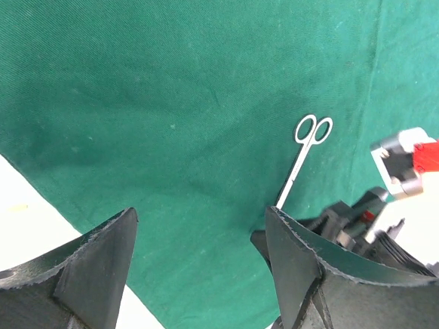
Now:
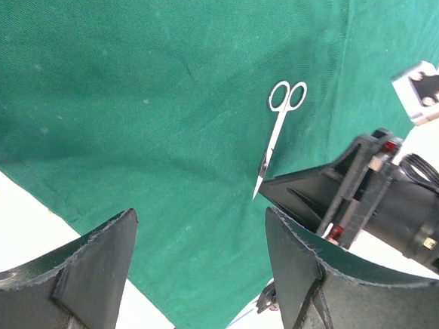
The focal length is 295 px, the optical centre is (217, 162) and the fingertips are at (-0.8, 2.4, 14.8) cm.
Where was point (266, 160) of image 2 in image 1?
[286, 191]
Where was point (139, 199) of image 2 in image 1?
[157, 220]
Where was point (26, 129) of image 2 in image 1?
[58, 148]
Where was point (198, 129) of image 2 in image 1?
[221, 154]
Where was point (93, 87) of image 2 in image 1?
[124, 111]
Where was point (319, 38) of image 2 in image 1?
[346, 70]
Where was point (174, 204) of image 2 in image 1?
[191, 227]
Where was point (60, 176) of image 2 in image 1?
[86, 194]
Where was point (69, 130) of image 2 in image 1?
[97, 151]
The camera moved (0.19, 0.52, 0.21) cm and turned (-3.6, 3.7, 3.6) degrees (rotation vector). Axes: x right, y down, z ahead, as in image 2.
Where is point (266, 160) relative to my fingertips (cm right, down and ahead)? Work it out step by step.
In image 1: (286, 191)
Lens distortion: small
Corrected for the turn = (286, 191) rotated by (3.6, -3.7, -3.6) degrees = (267, 168)
Disparity in y = 168 − 160 = 8 px, too small to triangulate
Estimated depth ≈ 30.8 cm
Right of the camera = (x − centre x) × depth / focal length = (266 − 217) × 30.8 / 295 = 5.1 cm
Down from the camera = (y − centre y) × depth / focal length = (160 − 162) × 30.8 / 295 = -0.2 cm
Offset = (right, down, depth) − fingertips = (5.1, -0.2, 30.8) − (-0.8, 2.4, 14.8) = (5.9, -2.6, 16.0) cm
Between the fingers? no
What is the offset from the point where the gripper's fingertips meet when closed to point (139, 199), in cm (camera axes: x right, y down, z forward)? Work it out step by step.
In image 1: (157, 220)
Lens distortion: small
Corrected for the turn = (157, 220) rotated by (3.6, -3.7, -3.6) degrees = (141, 206)
Disparity in y = 206 − 199 = 7 px, too small to triangulate
Estimated depth ≈ 22.1 cm
Right of the camera = (x − centre x) × depth / focal length = (139 − 217) × 22.1 / 295 = -5.8 cm
Down from the camera = (y − centre y) × depth / focal length = (199 − 162) × 22.1 / 295 = 2.8 cm
Offset = (right, down, depth) − fingertips = (-5.8, 2.8, 22.1) − (-0.8, 2.4, 14.8) = (-5.0, 0.4, 7.3) cm
Between the fingers? no
